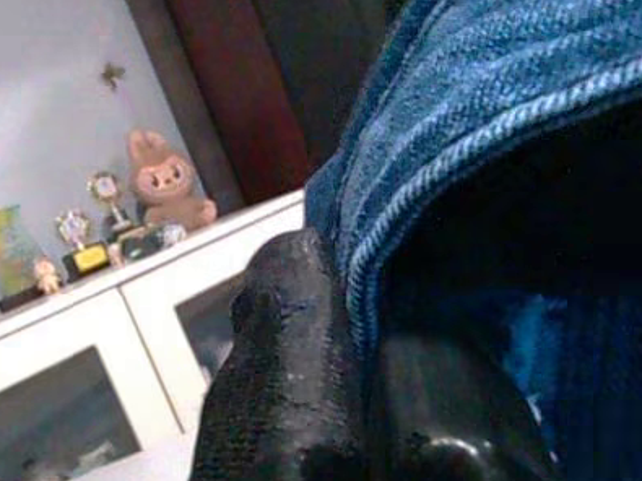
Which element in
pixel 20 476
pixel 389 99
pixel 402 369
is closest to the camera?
pixel 402 369

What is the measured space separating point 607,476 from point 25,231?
1.236 metres

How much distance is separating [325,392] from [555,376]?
0.056 m

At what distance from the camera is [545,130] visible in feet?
0.219

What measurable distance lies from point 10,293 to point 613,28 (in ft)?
4.109

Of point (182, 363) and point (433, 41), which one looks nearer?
point (433, 41)

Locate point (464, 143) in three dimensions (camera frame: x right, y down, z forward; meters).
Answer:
(0.015, -0.010, 0.069)

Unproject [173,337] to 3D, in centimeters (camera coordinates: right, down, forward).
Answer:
(-22.6, 14.8, 100.8)

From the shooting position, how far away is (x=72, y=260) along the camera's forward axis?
1.218 m

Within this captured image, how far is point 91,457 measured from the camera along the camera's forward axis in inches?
36.76

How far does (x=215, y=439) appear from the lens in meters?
0.062

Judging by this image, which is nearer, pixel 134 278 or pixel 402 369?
pixel 402 369

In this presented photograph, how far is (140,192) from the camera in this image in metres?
1.326

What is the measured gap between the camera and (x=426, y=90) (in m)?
0.075

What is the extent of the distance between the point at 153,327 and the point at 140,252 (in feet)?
0.427

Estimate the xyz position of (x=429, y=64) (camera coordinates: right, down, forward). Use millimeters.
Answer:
(13, -21, 79)

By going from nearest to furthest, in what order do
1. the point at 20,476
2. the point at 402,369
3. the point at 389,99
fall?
the point at 402,369 < the point at 389,99 < the point at 20,476

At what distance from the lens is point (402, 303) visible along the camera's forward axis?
72 mm

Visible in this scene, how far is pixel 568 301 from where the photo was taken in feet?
0.331

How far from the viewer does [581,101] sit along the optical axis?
0.065m

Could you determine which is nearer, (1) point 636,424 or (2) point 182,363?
(1) point 636,424

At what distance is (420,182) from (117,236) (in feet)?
4.251

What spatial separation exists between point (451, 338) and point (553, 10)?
0.036 metres
